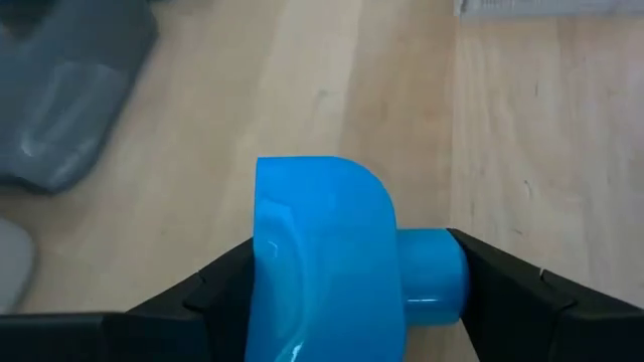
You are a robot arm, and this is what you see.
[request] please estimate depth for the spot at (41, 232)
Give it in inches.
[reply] 5.7
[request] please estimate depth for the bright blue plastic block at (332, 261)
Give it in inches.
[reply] 3.2
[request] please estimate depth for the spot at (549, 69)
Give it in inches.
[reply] 5.7
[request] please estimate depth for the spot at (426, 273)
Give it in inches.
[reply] 3.3
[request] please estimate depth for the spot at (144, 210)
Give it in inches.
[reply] 5.6
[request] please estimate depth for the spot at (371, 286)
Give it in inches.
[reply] 3.1
